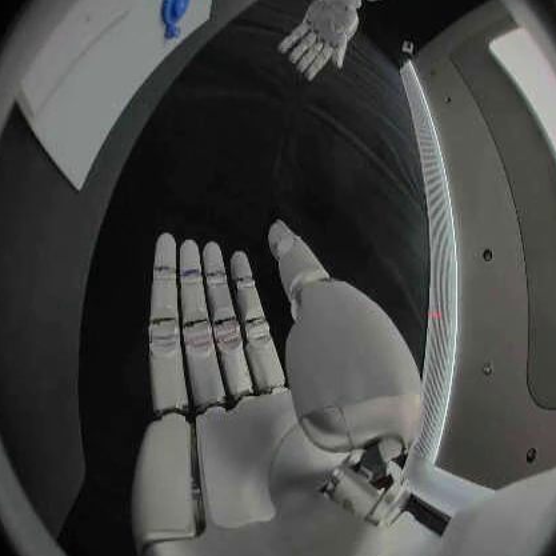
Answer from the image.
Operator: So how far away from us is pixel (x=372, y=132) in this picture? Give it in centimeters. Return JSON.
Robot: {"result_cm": 105.4}
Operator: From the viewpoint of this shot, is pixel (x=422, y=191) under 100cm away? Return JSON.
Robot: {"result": false}
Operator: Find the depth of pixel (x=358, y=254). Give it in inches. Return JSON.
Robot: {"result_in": 33.6}
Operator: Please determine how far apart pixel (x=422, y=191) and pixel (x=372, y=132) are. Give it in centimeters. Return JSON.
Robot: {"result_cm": 75.7}
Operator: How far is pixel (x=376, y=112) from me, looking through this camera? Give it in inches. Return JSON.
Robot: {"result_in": 44.6}
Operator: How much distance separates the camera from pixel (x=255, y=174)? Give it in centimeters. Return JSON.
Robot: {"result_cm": 65.7}
